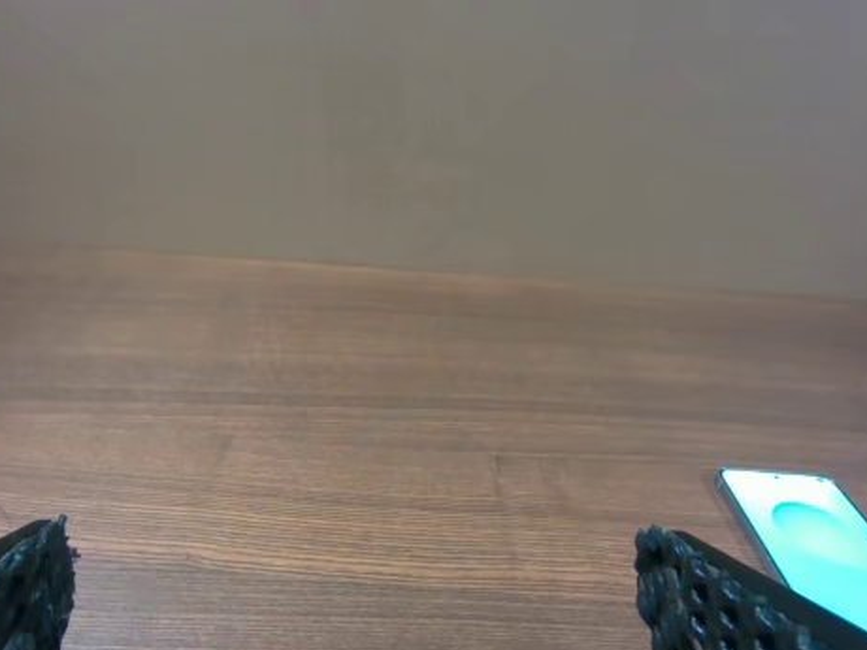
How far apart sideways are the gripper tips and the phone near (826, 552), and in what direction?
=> right by 244 mm
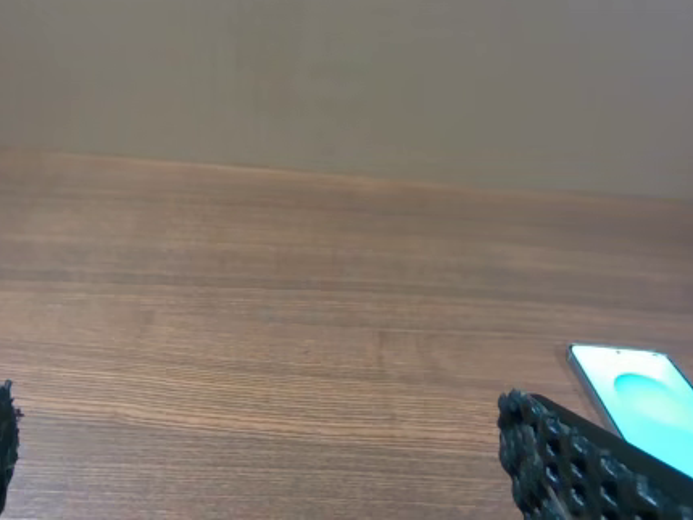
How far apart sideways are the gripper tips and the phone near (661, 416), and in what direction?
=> right by 244 mm
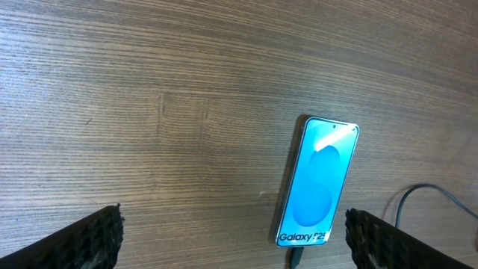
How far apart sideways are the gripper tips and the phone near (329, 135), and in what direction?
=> right by 94 mm
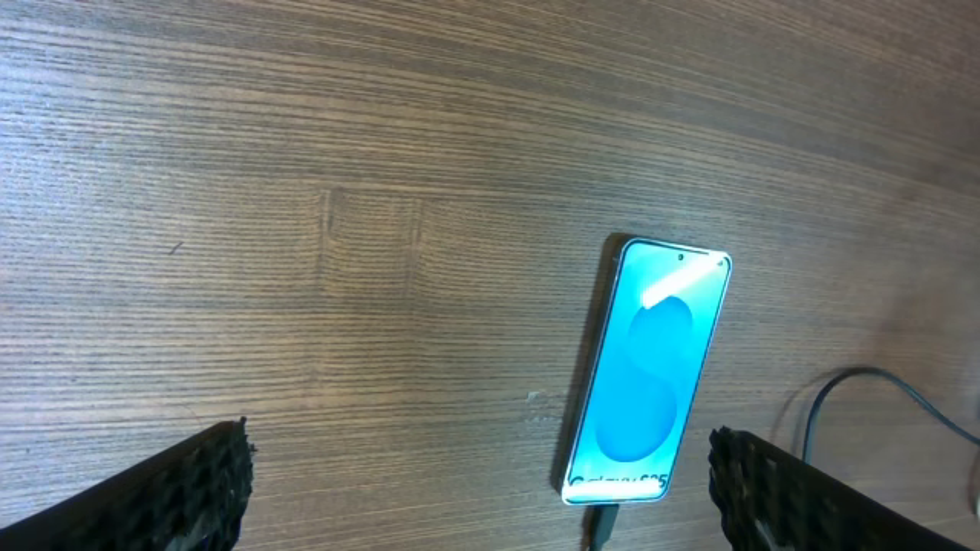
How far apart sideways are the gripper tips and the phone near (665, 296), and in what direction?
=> right by 90 mm
